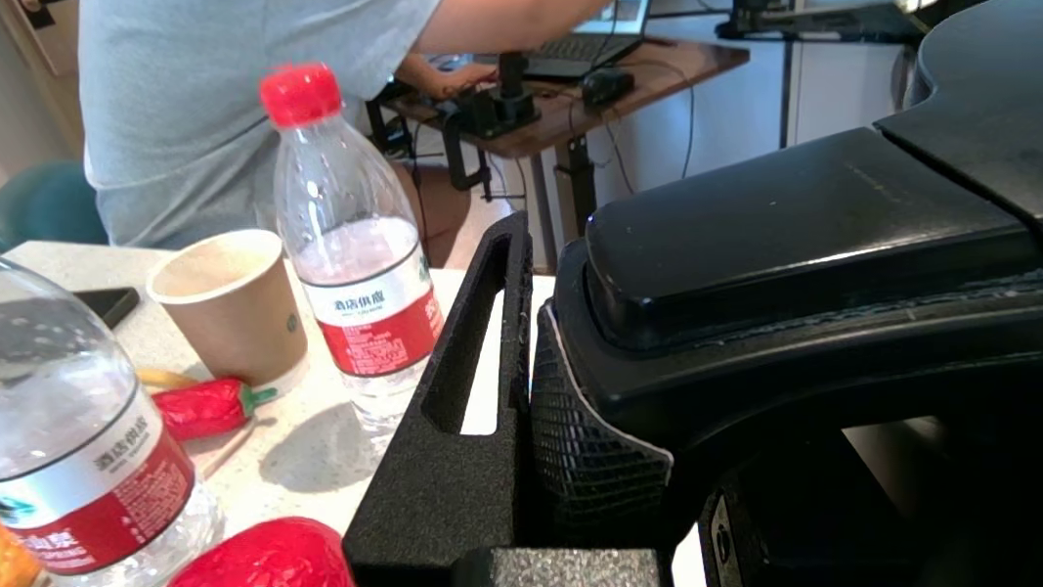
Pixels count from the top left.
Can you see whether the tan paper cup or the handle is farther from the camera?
The handle, I'd say.
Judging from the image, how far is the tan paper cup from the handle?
About 180.2 centimeters.
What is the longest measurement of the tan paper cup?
Probably 10.0 centimeters.
